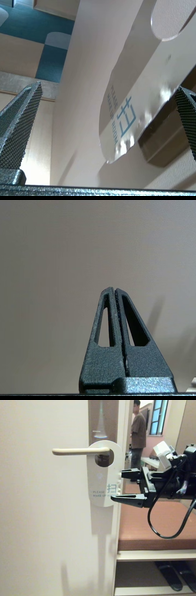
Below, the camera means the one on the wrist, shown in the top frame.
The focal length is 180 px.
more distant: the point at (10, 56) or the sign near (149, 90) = the point at (10, 56)
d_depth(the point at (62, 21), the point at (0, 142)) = 249.7 cm
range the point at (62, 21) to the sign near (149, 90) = 275.1 cm
